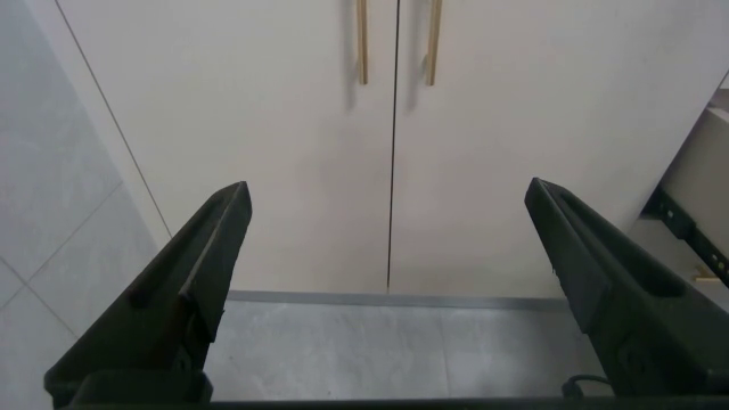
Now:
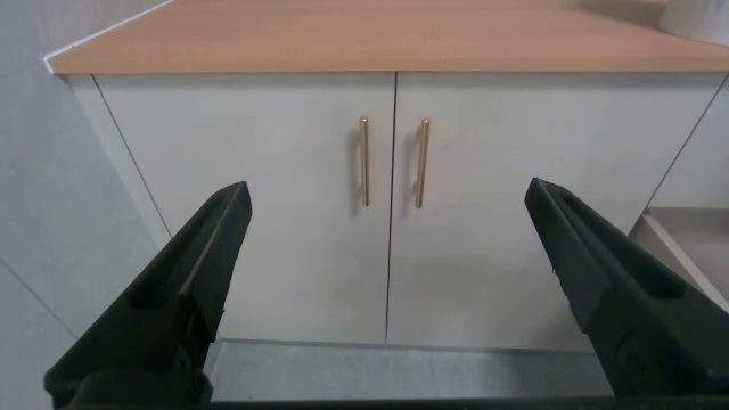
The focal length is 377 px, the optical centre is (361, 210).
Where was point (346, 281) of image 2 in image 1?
[341, 207]
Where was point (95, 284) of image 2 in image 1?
[18, 180]
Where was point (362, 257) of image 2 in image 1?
[360, 171]
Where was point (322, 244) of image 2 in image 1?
[311, 152]
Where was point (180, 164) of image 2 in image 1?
[130, 31]
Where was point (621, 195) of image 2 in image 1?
[684, 69]
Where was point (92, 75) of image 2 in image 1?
out of view
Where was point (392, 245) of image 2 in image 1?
[396, 152]
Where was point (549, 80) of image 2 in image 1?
out of view
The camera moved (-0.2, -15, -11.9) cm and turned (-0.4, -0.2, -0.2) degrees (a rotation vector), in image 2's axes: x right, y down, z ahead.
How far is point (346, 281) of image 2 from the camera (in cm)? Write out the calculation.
In image 1: (341, 207)
Lens distortion: small
With the camera's turn undone = (341, 207) rotated by (0.4, 0.2, 0.2) degrees = (342, 204)
Disparity in y = 204 − 281 = -77 px
Pixels from centre = 204 − 210 = -6 px
Depth = (focal length × move down − pixels from centre × move ahead) ÷ disparity = (377 × (-15) − (-6) × (-11.9)) ÷ (-77) = (-5655 − 71.4) ÷ (-77) = -5726.4 ÷ (-77) = 74.4 cm
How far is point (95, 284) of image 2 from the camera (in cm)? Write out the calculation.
In image 1: (18, 180)
Lens distortion: small
With the camera's turn undone = (18, 180) rotated by (0.4, 0.2, 0.2) degrees = (20, 176)
Disparity in y = 176 − 284 = -108 px
Pixels from centre = 176 − 210 = -34 px
Depth = (focal length × move down − pixels from centre × move ahead) ÷ disparity = (377 × (-15) − (-34) × (-11.9)) ÷ (-108) = (-5655 − 404.6) ÷ (-108) = -6059.6 ÷ (-108) = 56.1 cm
